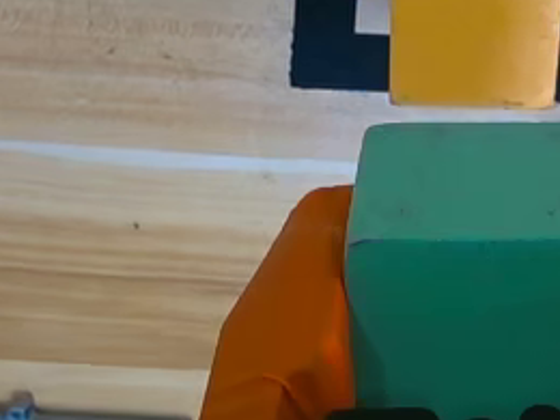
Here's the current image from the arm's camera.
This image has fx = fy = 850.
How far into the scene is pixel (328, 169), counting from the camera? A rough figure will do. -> Roughly 12 in.
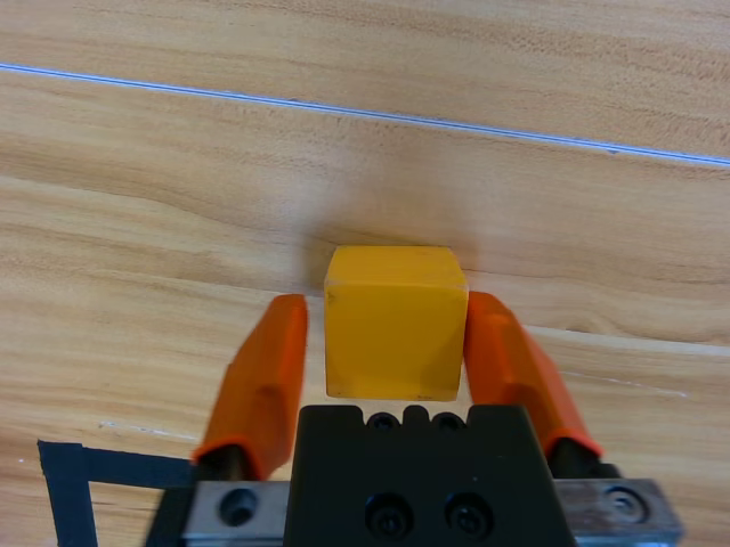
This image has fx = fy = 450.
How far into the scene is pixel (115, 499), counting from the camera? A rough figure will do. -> Roughly 8 in.
